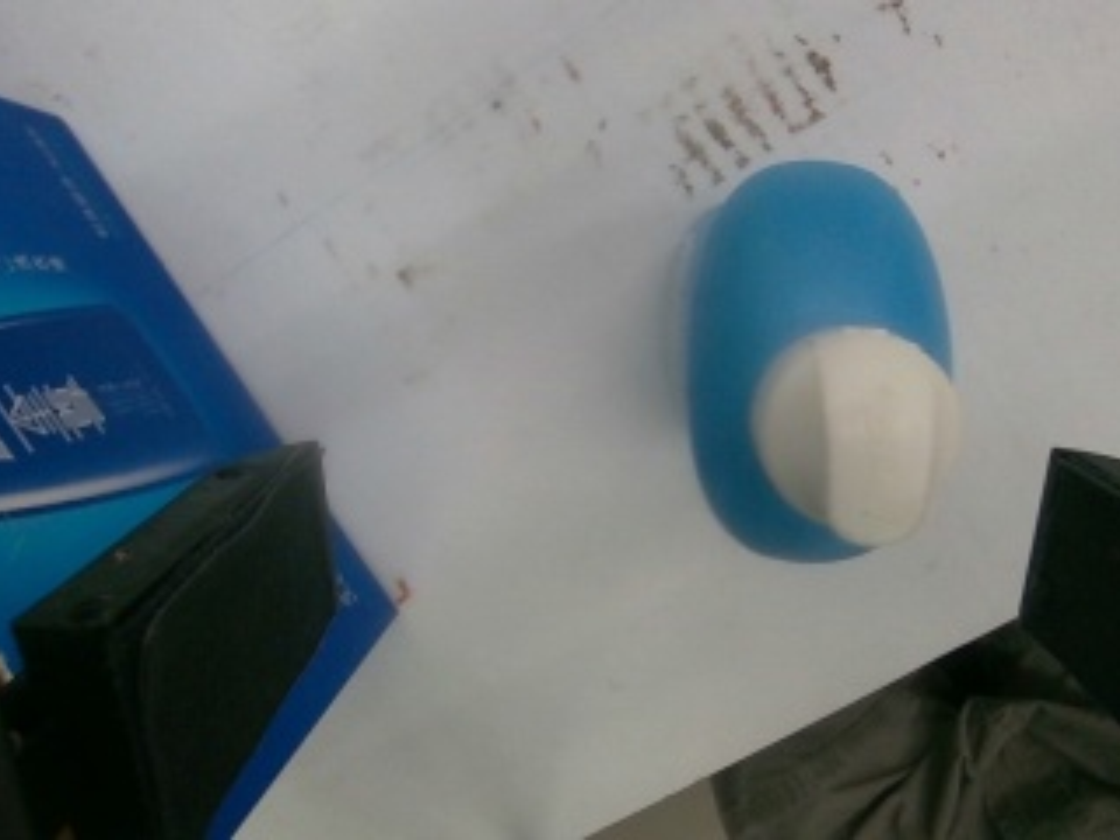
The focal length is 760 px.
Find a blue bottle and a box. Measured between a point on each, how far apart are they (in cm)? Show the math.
Blue bottle: at (824, 404), depth ≈ 11.8 cm
Box: at (54, 400), depth ≈ 21.9 cm
Difference in the image plane ≈ 19.3 cm
Depth difference = 21.9 − 11.8 = 10.1 cm
Straight-line distance = √(difference in the image plane² + depth difference²) = √(19.3² + 10.1²) = 21.8 cm
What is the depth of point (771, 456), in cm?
12.6
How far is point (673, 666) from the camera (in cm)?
33.6
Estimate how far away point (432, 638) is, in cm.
33.7
